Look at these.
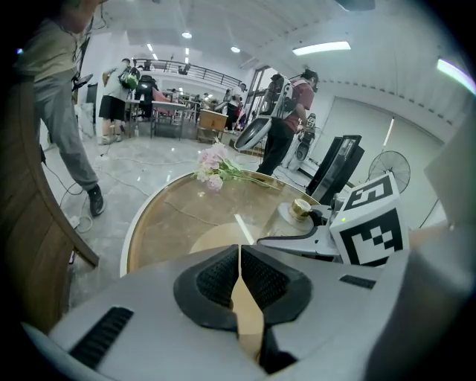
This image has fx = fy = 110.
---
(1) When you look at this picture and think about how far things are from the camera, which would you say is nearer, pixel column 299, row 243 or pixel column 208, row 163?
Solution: Pixel column 299, row 243.
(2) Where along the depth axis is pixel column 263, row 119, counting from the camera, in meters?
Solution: 1.00 m.
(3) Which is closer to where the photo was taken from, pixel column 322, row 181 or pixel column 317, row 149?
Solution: Pixel column 322, row 181.
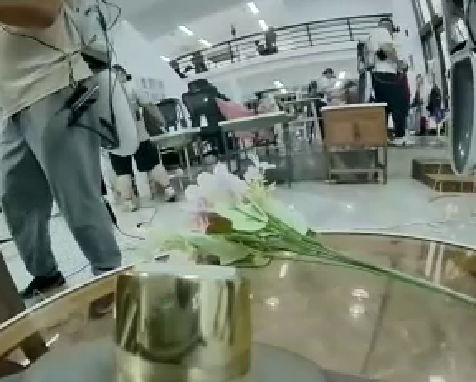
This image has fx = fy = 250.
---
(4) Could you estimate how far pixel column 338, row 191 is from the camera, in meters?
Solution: 2.27 m.
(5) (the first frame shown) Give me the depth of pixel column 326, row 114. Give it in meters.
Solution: 2.31 m.
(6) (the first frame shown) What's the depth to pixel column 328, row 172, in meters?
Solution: 1.24 m.
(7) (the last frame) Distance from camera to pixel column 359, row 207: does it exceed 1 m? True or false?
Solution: True.
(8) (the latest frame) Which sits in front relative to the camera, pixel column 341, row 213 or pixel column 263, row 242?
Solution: Pixel column 263, row 242.
